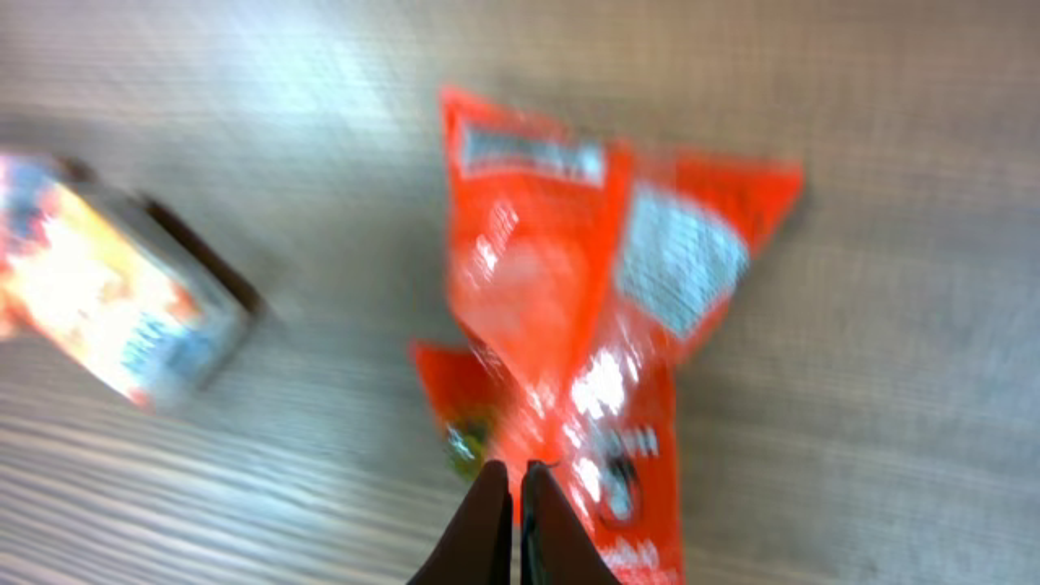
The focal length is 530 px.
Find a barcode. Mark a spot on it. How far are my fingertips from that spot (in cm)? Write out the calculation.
Where the fingertips would meet: at (513, 485), depth ≈ 9.5 cm
Barcode: at (496, 151), depth ≈ 15.2 cm
Ahead = object depth - fingertip depth = 15.2 - 9.5 = 5.7 cm
Right of the fingertips ≈ -0.5 cm
Down from the fingertips ≈ -7.5 cm
Distance = √(ahead² + right² + down²) = √(5.7² + (-0.5)² + (-7.5)²) = 9.4 cm
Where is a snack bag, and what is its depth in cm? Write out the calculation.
Position in the image: (114, 291)
Opposite edges: (63, 348), (141, 210)
Size in the image = √((141 - 63)² + (348 - 210)²) = 159 px
Actual size ≈ 5.8 cm
Depth = focal length × actual size / size in the image = 530 × 5.8 / 159 = 19.3 cm
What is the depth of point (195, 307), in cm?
18.8
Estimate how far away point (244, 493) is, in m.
0.222
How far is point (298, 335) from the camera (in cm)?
20.8
